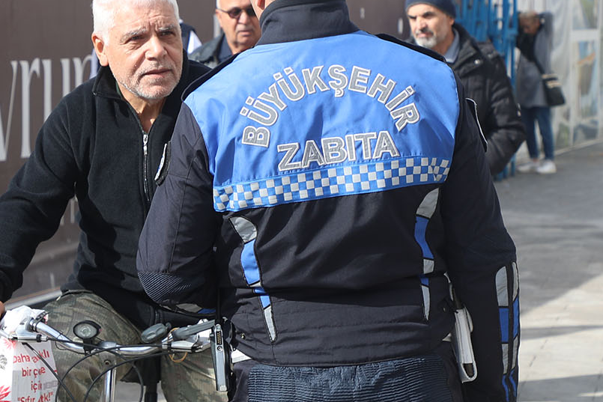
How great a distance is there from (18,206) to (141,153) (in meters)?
0.34

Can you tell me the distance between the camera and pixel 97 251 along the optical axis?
4.15 m

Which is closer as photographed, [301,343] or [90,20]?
[301,343]

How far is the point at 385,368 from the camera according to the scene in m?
3.13

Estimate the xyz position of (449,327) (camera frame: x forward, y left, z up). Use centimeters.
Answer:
(329, -29, -25)

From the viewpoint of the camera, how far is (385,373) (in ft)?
10.3

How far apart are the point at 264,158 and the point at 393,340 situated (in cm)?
42

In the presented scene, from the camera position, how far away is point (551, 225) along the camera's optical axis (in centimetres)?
1483

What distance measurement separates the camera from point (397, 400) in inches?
123

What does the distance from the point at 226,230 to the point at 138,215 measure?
0.87 metres

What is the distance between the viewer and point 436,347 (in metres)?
3.22

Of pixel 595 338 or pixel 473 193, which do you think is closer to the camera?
pixel 473 193

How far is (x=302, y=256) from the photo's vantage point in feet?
10.2

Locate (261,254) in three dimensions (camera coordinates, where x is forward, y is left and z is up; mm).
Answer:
(3154, 76, -101)

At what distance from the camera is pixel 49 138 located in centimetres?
411

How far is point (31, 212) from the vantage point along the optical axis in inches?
161

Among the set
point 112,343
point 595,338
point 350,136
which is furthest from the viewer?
point 595,338

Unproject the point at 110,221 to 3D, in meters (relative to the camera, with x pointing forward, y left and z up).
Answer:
(4.09, 0.48, -0.05)

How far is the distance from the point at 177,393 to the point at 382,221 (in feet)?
3.68

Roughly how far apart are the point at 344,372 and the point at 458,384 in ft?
1.02

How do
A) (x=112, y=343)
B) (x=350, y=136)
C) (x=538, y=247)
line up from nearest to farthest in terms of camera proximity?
(x=350, y=136), (x=112, y=343), (x=538, y=247)

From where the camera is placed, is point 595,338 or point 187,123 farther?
point 595,338

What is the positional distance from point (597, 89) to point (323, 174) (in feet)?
68.9
